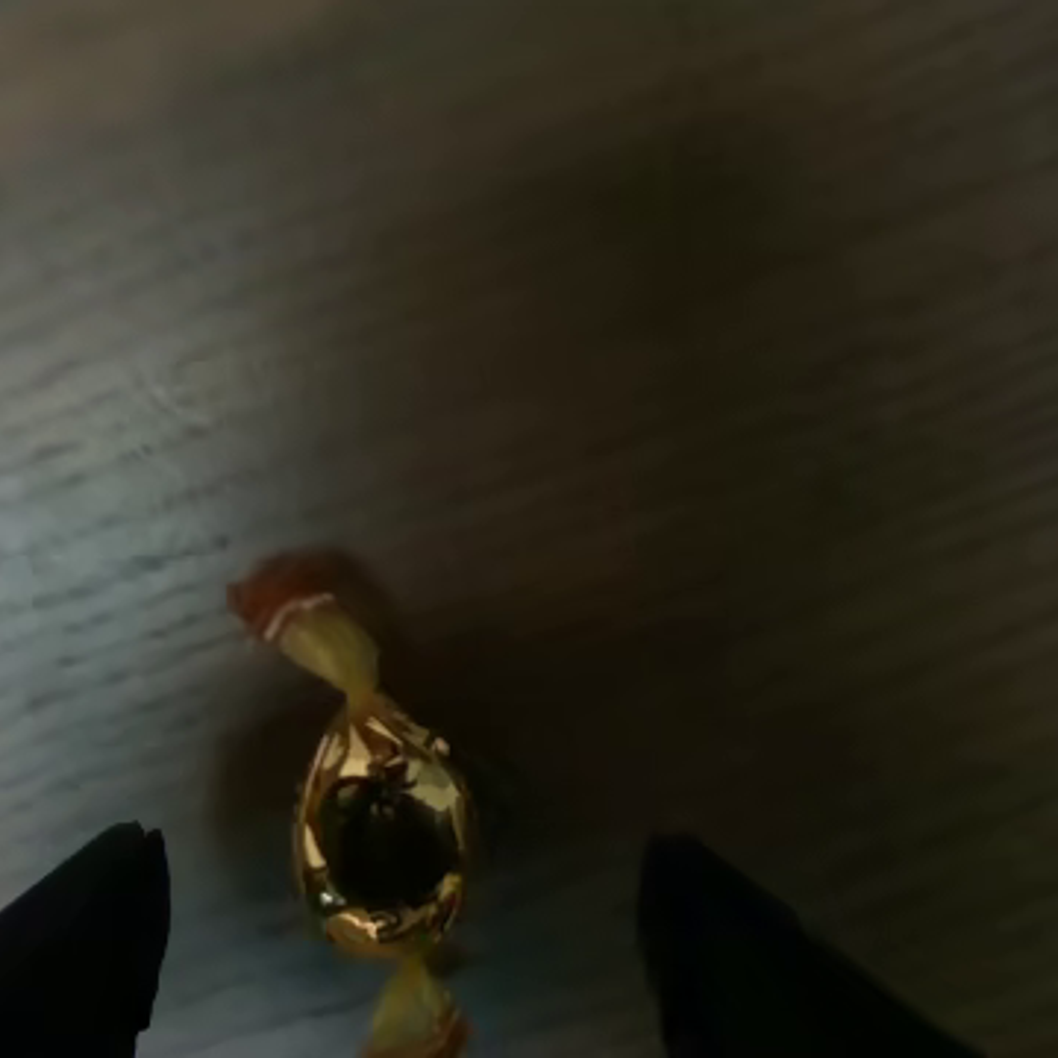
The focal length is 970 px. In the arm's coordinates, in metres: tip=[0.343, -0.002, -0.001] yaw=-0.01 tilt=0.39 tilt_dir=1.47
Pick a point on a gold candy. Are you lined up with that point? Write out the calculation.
Gold candy: at (383, 830)
Where the gripper would land: (417, 824)
Gap right in the image ~ -0.004 m
Gap up in the image ~ -0.001 m
Image right, in the arm's axes = (cos(yaw), sin(yaw)) = (cos(-0.01), sin(-0.01)) = (1.000, -0.010)
Image up, in the arm's axes = (-sin(yaw), cos(yaw)) = (0.010, 1.000)
Move = gap right * image right + gap up * image up = -0.004 * (1.000, -0.010) + (-0.001) * (0.010, 1.000) = (-0.004, -0.001) m
Target = tip + move = (0.343, -0.002) + (-0.004, -0.001) = (0.339, -0.003) m
Length of the move = sqrt((-0.004)**2 + (-0.001)**2) = 0.004 m
Lined up (within 0.02 m)? 0.004 < 0.02, so yes
